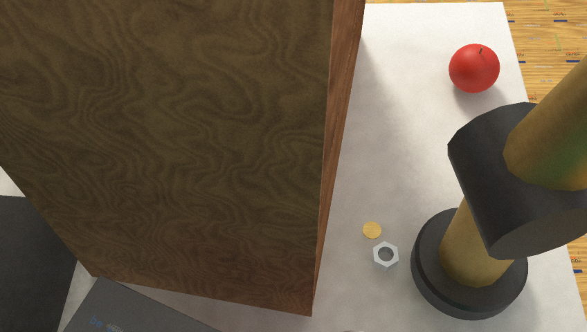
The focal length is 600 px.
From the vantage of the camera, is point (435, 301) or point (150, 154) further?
point (435, 301)

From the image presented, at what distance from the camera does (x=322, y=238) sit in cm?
65.2

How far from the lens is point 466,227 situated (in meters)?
0.520

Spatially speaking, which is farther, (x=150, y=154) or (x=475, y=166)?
(x=475, y=166)

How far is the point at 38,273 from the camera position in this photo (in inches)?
24.73

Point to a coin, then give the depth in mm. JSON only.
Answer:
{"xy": [372, 230], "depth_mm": 660}

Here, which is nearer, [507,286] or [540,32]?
[507,286]

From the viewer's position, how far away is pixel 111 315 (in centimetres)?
40.1

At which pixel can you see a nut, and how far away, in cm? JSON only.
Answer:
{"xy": [388, 250], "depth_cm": 64.2}

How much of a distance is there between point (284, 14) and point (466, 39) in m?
0.606

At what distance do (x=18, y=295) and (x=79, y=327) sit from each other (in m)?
0.261

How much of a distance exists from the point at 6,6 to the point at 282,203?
0.667 ft

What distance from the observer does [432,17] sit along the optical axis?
2.703ft

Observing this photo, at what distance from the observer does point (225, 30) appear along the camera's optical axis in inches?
10.63

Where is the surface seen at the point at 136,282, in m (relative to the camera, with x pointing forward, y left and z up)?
(0.625, 0.162, -0.121)

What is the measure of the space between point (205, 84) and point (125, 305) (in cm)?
18.0

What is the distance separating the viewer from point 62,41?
299 mm

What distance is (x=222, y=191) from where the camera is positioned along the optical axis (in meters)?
0.408

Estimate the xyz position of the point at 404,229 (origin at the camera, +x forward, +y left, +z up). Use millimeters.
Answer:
(663, -122, -70)
